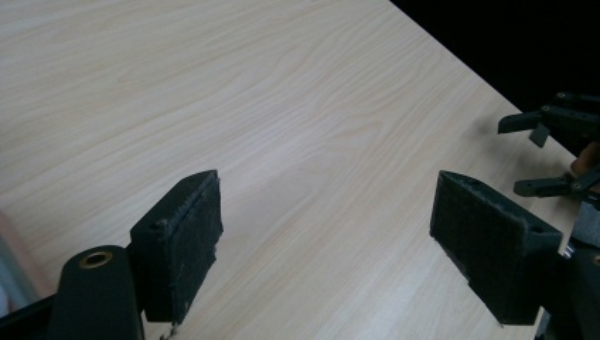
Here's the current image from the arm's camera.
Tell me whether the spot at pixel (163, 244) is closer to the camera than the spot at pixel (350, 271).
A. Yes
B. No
A.
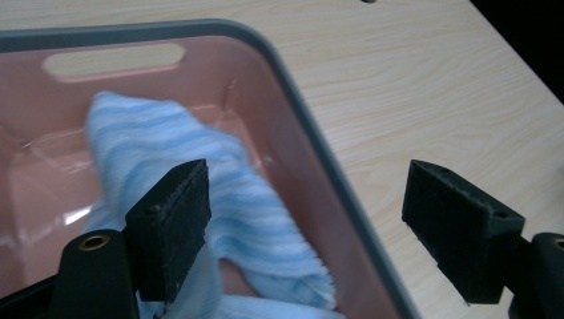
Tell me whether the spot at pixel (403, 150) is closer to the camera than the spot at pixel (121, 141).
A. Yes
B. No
B.
